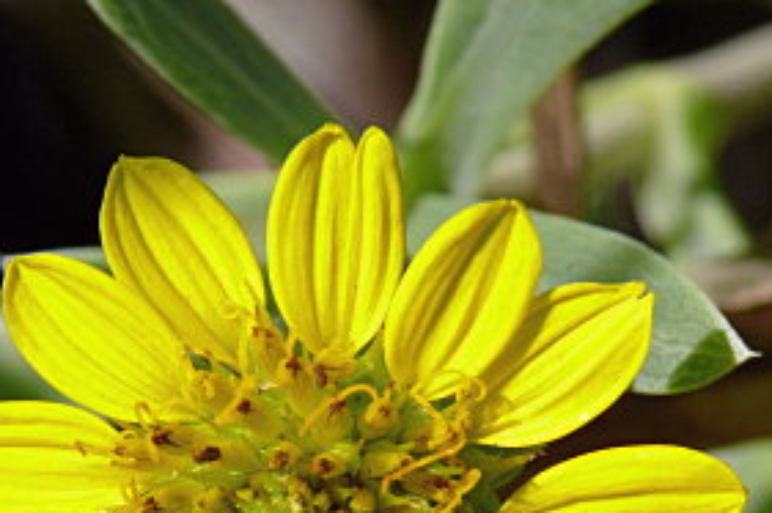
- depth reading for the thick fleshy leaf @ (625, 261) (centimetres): 9.6
